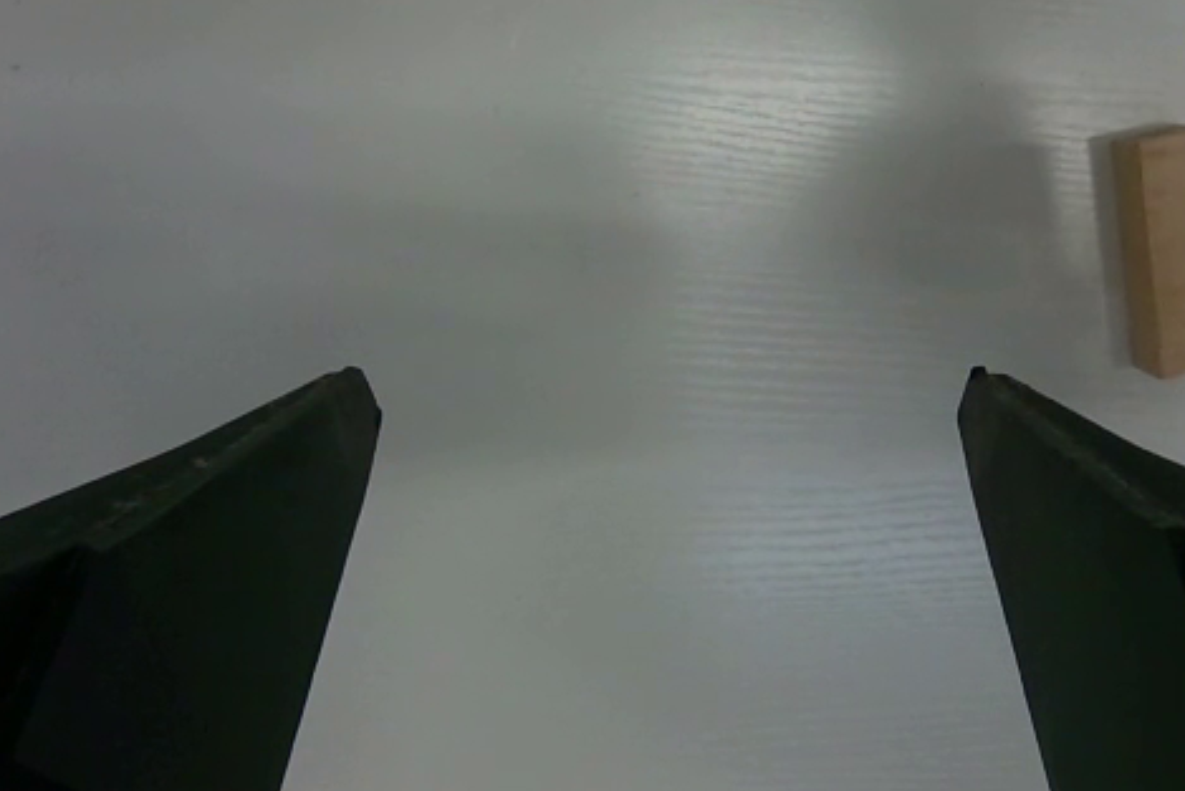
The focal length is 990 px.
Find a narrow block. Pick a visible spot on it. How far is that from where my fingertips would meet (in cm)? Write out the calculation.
Where the fingertips would meet: pixel (661, 392), depth ≈ 14.9 cm
Narrow block: pixel (1166, 165), depth ≈ 29.3 cm
Ahead = object depth − fingertip depth = 29.3 − 14.9 = 14.4 cm
Right of the fingertips ≈ 14.3 cm
Down from the fingertips ≈ -4.9 cm
Straight-line distance = √(ahead² + right² + down²) = √(14.4² + 14.3² + (-4.9)²) = 20.9 cm
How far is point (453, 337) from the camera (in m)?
0.275
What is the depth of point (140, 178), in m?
0.254
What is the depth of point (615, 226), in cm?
27.8
